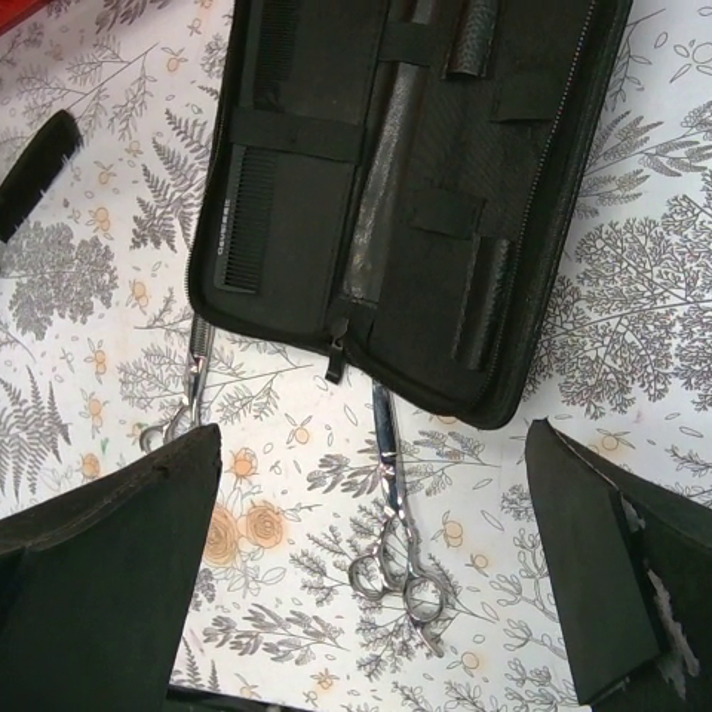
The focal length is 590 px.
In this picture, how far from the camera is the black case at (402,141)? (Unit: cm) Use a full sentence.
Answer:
Relative to the camera, the black case at (402,141) sits at a depth of 27.7cm.
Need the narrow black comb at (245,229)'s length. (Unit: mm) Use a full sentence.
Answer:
Based on the photo, the length of the narrow black comb at (245,229) is estimated at 77mm.
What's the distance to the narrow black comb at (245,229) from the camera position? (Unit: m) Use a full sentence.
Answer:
The z-distance from the camera to the narrow black comb at (245,229) is 0.319m.
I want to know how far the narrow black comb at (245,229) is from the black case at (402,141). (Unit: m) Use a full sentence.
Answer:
Between the narrow black comb at (245,229) and the black case at (402,141), the distance is 0.100m.
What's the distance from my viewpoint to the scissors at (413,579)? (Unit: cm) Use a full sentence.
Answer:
The z-distance from the camera to the scissors at (413,579) is 30.6cm.
